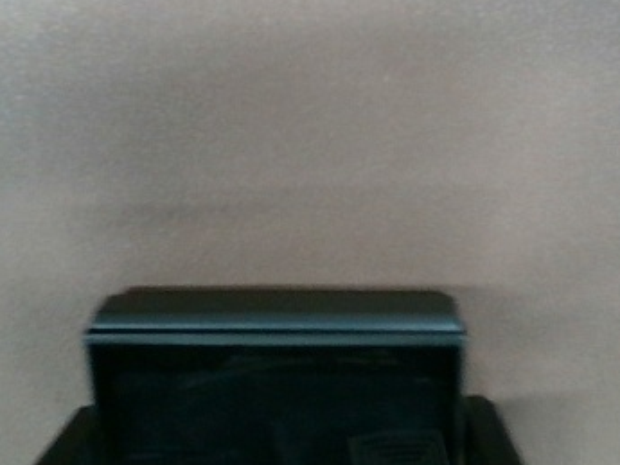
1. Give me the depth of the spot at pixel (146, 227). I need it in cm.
about 14 centimeters
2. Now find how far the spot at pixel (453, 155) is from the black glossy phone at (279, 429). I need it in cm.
about 6 centimeters
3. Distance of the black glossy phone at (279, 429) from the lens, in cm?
about 13 centimeters
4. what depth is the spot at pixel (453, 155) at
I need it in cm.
about 13 centimeters
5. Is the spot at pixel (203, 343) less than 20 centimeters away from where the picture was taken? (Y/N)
Y
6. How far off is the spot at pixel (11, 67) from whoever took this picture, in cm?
about 13 centimeters
